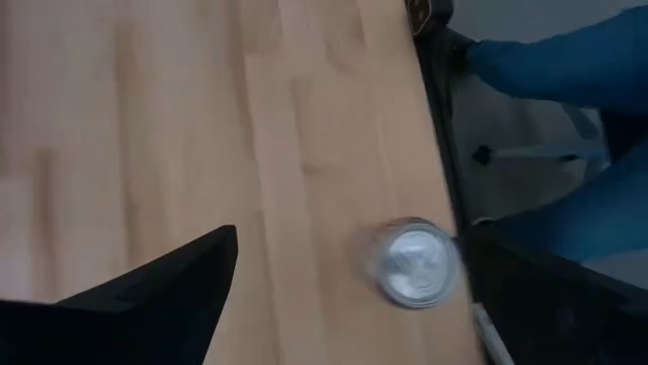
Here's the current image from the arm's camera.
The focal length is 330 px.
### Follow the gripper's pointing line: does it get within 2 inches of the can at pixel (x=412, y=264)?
Nope.

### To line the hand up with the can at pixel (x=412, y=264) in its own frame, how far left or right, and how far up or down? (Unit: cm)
Go 4.9 centimeters to the right and 7.1 centimeters down.

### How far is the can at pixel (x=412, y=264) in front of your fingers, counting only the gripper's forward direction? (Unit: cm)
About 9.6 centimeters along the axis.

